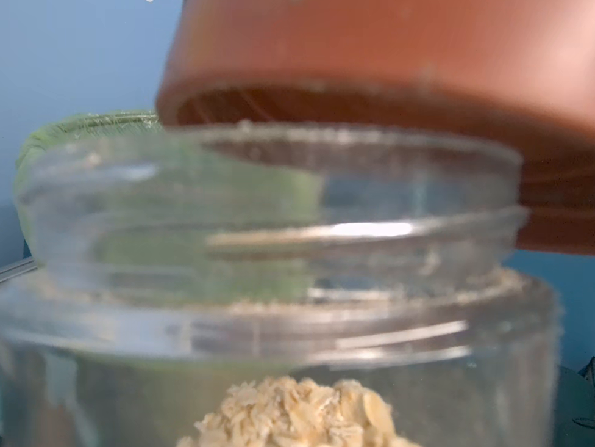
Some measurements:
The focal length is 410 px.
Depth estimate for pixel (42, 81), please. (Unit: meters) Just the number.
0.499

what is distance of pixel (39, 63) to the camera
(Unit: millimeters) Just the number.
488

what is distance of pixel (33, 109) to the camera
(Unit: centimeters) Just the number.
49.5

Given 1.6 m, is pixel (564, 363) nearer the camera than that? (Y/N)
Y.

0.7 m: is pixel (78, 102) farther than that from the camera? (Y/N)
N.

